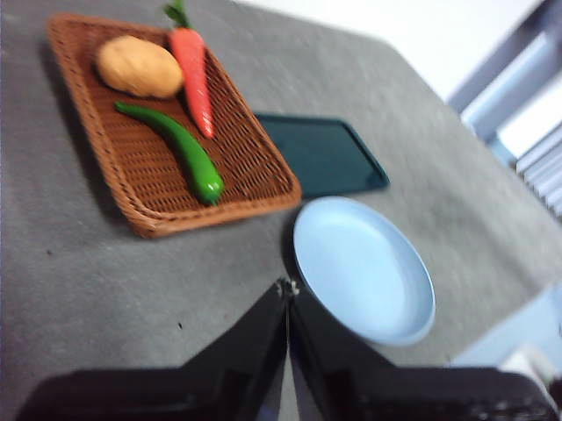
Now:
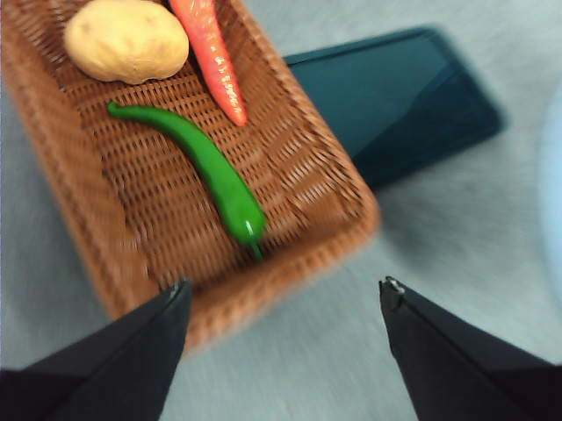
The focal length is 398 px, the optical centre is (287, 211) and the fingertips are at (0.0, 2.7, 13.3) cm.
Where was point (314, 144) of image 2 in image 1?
[260, 148]
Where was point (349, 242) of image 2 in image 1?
[281, 202]
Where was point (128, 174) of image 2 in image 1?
[124, 147]
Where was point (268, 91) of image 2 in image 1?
[231, 116]
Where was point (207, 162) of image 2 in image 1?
[186, 146]
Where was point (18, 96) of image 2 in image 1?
[68, 74]
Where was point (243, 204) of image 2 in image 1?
[209, 173]
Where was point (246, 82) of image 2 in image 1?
[215, 111]
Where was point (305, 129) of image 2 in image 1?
[255, 139]
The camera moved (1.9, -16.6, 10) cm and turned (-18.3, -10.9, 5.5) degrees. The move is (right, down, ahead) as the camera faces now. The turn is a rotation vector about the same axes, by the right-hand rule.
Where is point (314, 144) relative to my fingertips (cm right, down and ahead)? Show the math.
Same point in image 1: (260, 148)
Lens distortion: small
With the camera's turn undone = (260, 148) rotated by (18.3, 10.9, -5.5) degrees = (325, 4)
Disparity in y = 4 - 144 = -140 px
Pixels from centre = 4 - 211 = -207 px
Depth = (focal length * move down - pixels from centre * move ahead) / disparity = (398 * (-16.6) - (-207) * 10) / (-140) = (-6606.8 - (-2070)) / (-140) = -4536.8 / (-140) = 32.4 cm
Right of the camera = (x - centre x) * depth / focal length = (314 - 287) * 32.4 / 398 = 2.2 cm
Down from the camera = (y - centre y) * depth / focal length = (144 - 211) * 32.4 / 398 = -5.5 cm
Offset = (right, down, depth) - fingertips = (2.2, -5.5, 32.4) - (0.0, 2.7, 13.3) = (2.2, -8.2, 19.1) cm
If I closed now, would that point be between the fingertips? no
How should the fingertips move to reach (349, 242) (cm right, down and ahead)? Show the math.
Same point in image 1: (281, 202)
Lens distortion: small
With the camera's turn undone = (281, 202) rotated by (18.3, 10.9, -5.5) degrees = (353, 65)
Disparity in y = 65 - 242 = -177 px
Pixels from centre = 65 - 211 = -146 px
Depth = (focal length * move down - pixels from centre * move ahead) / disparity = (398 * (-16.6) - (-146) * 10) / (-177) = (-6606.8 - (-1460)) / (-177) = -5146.8 / (-177) = 29.1 cm
Right of the camera = (x - centre x) * depth / focal length = (349 - 287) * 29.1 / 398 = 4.5 cm
Down from the camera = (y - centre y) * depth / focal length = (242 - 211) * 29.1 / 398 = 2.3 cm
Offset = (right, down, depth) - fingertips = (4.5, 2.3, 29.1) - (0.0, 2.7, 13.3) = (4.5, -0.4, 15.8) cm
If I closed now, would that point be between the fingertips? no
